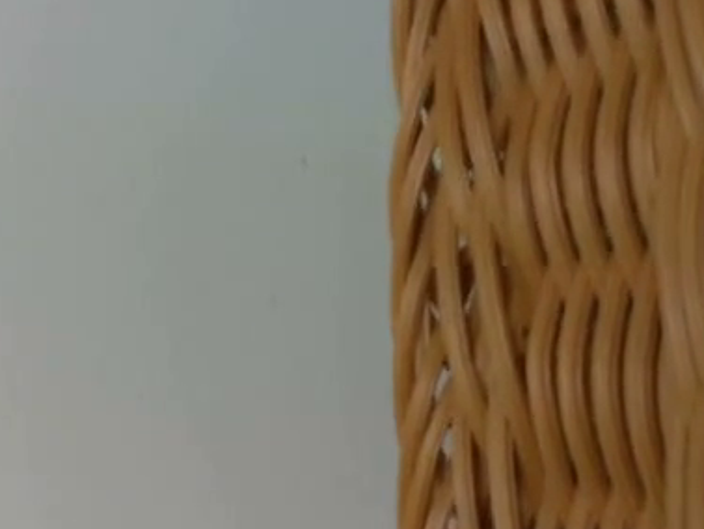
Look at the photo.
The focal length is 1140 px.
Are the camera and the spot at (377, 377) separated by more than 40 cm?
no
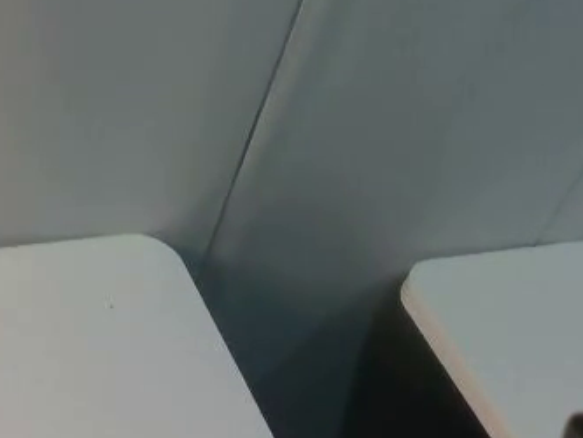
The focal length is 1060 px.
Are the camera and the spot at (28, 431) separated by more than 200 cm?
no
